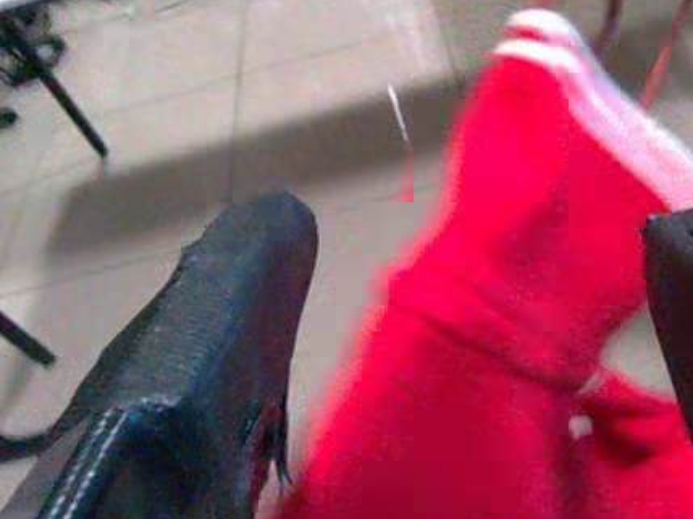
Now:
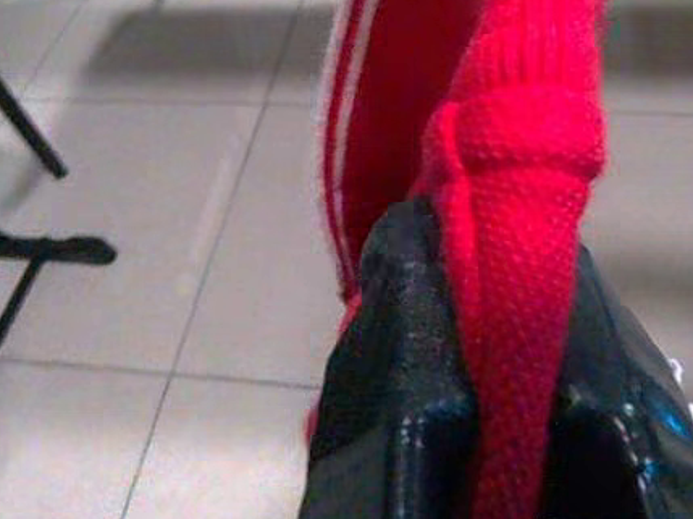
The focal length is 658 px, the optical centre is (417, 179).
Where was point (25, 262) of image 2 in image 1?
[36, 457]
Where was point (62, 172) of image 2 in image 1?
[49, 358]
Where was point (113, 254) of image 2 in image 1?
hidden
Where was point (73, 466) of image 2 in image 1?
out of view
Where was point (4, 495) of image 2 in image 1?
out of view
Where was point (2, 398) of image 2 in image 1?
out of view
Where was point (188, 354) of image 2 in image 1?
hidden
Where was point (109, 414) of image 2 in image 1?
out of view
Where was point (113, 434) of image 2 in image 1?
out of view
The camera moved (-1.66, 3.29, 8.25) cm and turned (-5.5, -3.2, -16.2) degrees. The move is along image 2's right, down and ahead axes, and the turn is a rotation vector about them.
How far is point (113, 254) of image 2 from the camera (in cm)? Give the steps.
In image 1: hidden, so can't triangulate
Depth by eye ≈ 104.4 cm
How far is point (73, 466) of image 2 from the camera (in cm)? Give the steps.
In image 1: out of view, so can't triangulate
Depth by eye ≈ 86.6 cm
